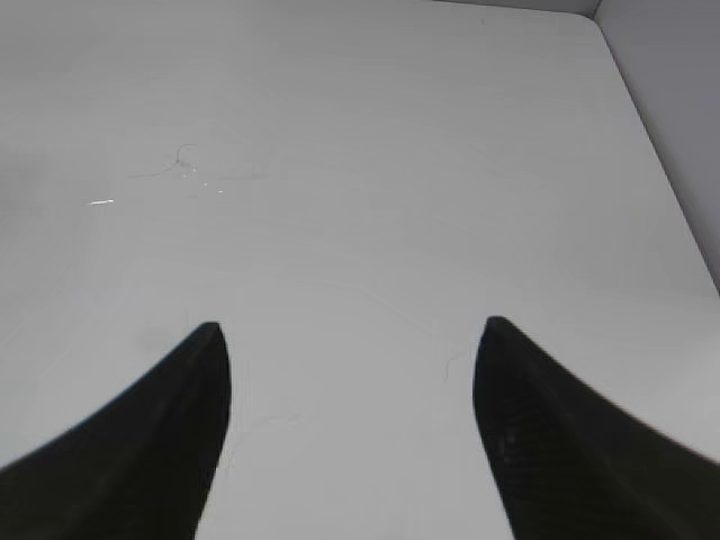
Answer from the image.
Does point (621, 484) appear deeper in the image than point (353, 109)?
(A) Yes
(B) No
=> B
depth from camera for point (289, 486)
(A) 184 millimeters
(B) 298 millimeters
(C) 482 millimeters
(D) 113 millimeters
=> B
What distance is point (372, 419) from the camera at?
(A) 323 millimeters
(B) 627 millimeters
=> A
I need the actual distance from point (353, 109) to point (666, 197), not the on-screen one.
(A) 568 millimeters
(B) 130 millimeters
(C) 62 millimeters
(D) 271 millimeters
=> D
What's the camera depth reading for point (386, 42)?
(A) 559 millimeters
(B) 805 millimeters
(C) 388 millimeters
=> A
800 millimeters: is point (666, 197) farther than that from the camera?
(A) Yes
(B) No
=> B
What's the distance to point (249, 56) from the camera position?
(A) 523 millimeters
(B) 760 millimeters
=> A
